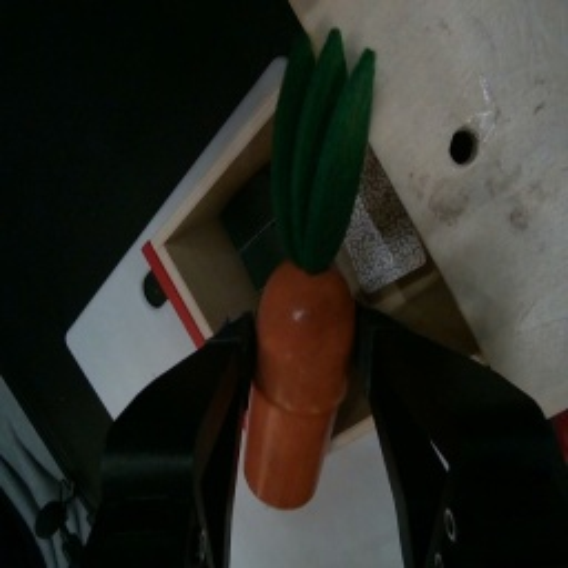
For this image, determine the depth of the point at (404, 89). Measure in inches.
Maybe 4.5 in.
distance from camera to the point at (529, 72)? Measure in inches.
Depth: 4.1 in.
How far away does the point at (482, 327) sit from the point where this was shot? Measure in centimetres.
Depth: 12.4 cm.
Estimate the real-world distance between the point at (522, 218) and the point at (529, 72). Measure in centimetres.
Looks like 3.4 cm.
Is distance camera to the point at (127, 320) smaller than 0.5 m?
Yes.
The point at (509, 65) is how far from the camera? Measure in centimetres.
10.6 cm or so.
